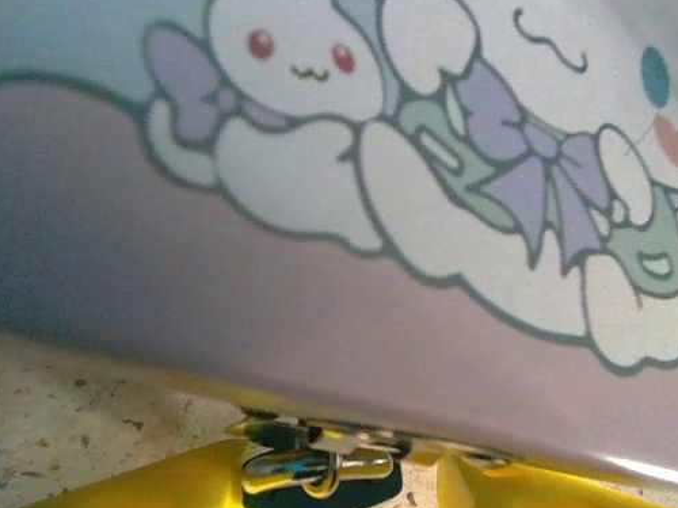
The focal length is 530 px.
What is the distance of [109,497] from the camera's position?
0.224ft

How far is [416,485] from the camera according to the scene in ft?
0.393

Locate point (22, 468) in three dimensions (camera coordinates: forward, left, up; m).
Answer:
(0.085, 0.052, -0.035)

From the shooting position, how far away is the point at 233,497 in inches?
3.01

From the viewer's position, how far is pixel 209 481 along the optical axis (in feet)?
0.236

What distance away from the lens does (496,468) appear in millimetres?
76

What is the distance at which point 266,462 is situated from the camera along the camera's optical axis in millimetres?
81

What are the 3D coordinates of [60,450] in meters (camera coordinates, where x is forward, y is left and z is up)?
(0.088, 0.048, -0.034)

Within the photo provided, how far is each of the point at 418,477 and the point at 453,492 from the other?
0.042 meters

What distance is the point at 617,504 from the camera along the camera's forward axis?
66 mm

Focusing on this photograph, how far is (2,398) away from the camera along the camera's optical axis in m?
0.086

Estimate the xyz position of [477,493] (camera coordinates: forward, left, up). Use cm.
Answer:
(6.9, -1.9, -3.2)

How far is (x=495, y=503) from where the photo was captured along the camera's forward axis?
66 millimetres

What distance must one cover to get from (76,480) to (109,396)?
15 mm
